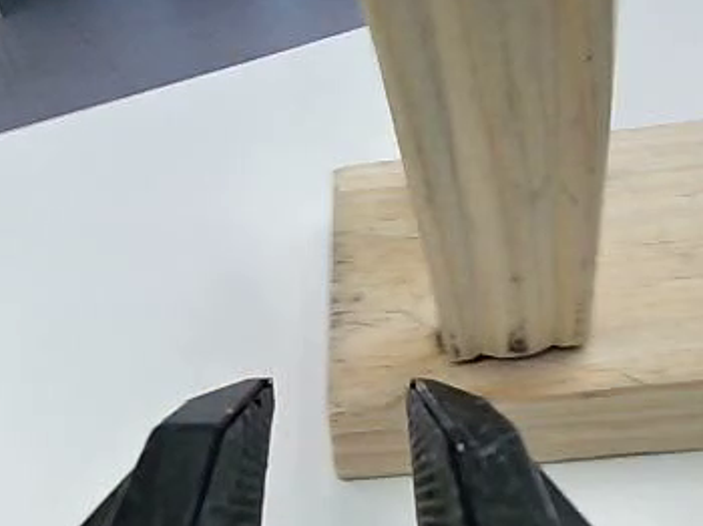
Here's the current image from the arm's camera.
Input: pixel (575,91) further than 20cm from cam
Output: Nope
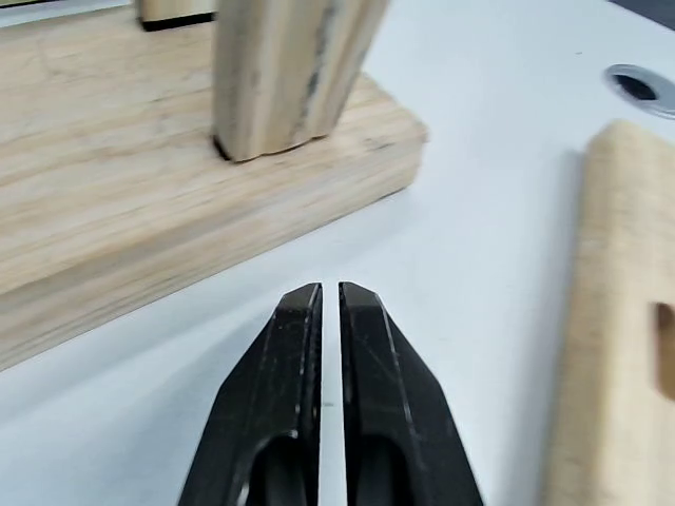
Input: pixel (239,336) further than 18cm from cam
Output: Nope
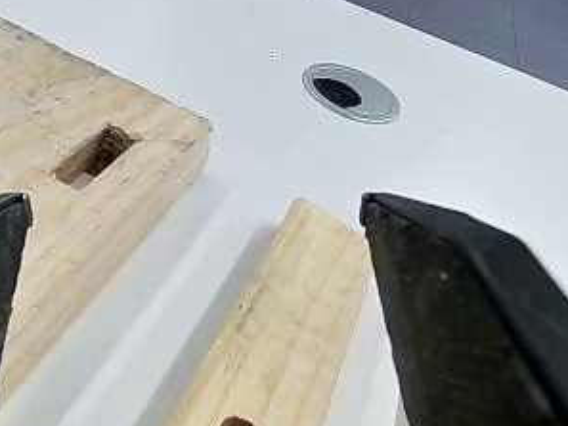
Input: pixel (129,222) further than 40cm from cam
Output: Nope
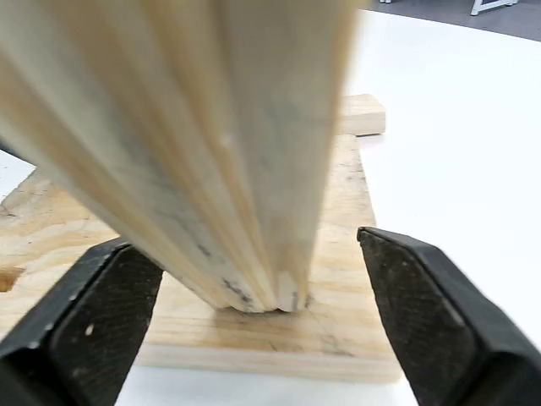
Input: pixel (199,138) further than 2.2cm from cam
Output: Yep
